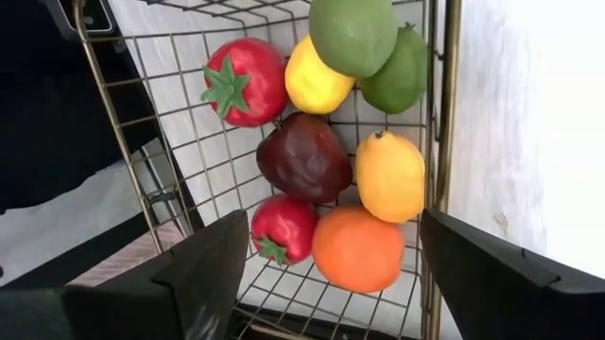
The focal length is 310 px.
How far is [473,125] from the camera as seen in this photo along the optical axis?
221 millimetres

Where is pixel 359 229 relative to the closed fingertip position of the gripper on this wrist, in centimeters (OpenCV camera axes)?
(2.9, 2.5, 12.4)

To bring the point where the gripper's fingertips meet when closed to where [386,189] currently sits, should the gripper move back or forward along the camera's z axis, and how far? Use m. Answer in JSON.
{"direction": "forward", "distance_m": 0.107}

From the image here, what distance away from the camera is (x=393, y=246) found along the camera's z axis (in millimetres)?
228

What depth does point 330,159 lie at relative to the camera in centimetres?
23.4

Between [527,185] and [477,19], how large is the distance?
0.398ft

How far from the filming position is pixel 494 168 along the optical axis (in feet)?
0.739

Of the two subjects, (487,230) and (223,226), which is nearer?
(223,226)

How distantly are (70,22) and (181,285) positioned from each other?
0.394 metres

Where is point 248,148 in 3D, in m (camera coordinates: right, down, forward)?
(-0.066, -0.027, 0.340)

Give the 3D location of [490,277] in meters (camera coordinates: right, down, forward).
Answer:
(0.043, 0.024, 0.071)

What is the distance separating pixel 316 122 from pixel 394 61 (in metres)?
0.078

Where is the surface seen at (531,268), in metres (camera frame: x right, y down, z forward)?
(0.047, 0.020, 0.064)

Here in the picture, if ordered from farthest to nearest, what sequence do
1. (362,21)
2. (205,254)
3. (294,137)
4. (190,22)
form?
(190,22) > (294,137) > (362,21) > (205,254)

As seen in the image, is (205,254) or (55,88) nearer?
(205,254)

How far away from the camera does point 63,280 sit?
138.6 cm

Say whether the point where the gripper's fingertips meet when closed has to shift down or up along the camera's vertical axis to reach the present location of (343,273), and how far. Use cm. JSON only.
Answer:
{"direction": "down", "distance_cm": 6.1}

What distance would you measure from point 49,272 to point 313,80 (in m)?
1.690

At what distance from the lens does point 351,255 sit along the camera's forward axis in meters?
0.235

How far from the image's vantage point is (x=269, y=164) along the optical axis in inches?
9.70

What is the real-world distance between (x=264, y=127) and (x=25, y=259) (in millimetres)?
1545

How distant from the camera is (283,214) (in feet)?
0.892

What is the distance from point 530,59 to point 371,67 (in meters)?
0.108

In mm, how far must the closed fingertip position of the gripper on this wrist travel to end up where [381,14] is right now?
121

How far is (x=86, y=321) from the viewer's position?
0.129 feet

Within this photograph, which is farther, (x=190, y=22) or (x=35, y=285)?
(x=35, y=285)

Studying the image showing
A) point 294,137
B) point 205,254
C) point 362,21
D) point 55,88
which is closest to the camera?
point 205,254
